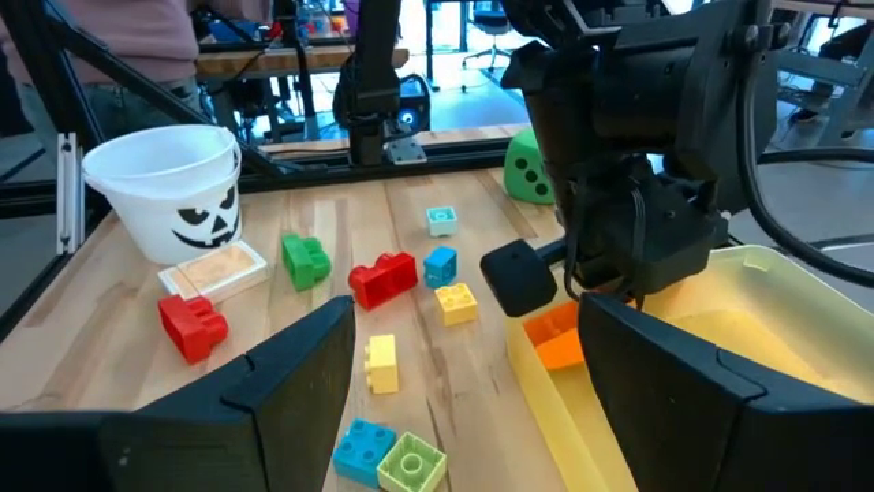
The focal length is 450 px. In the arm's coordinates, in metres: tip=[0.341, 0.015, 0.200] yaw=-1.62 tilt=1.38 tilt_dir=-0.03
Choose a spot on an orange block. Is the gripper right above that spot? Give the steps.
Orange block: at (555, 335)
Where the gripper would land: below the picture
Offset right in the picture ≈ 0.072 m
Offset up in the picture ≈ 0.179 m
Picture right, in the arm's axes = (cos(yaw), sin(yaw)) = (cos(-1.62), sin(-1.62)) = (-0.049, -0.999)
Picture up, in the arm's axes = (-sin(yaw), cos(yaw)) = (0.999, -0.049)
Move = offset right × picture right + offset up × picture up = 0.072 × (-0.049, -0.999) + 0.179 × (0.999, -0.049) = (0.175, -0.081) m
Target = tip + move = (0.341, 0.015) + (0.175, -0.081) = (0.516, -0.066) m
Length of the move = √(0.175² + (-0.081)²) = 0.193 m
Lined up (within 0.02 m)? 0.193 ≥ 0.02, so no
